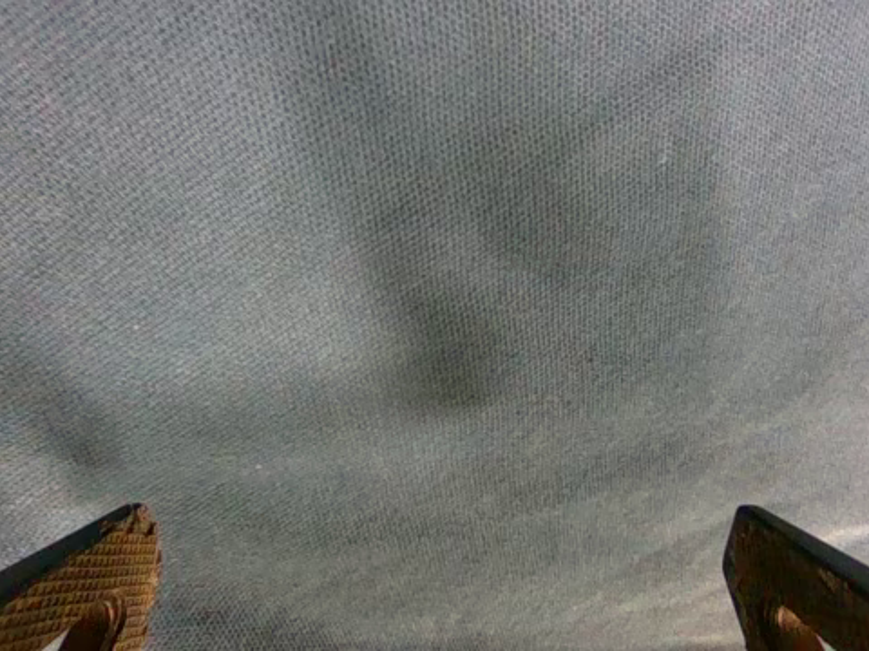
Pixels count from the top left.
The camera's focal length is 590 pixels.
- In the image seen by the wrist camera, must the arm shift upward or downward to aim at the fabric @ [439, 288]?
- Per the wrist feed, pointing the jaws at the fabric needs a move up.
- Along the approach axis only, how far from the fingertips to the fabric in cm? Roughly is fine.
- The gripper's remaining advance to be level with the fabric is 3 centimeters.
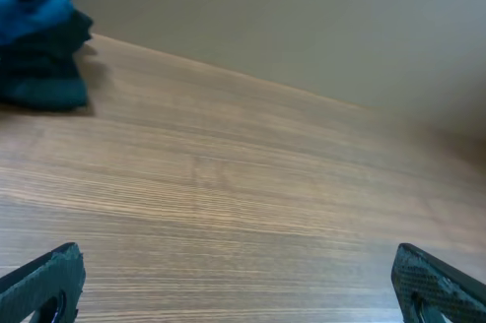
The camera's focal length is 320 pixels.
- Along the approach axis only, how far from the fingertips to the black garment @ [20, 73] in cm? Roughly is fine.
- The gripper's remaining advance to be level with the black garment @ [20, 73] is 27 centimeters.
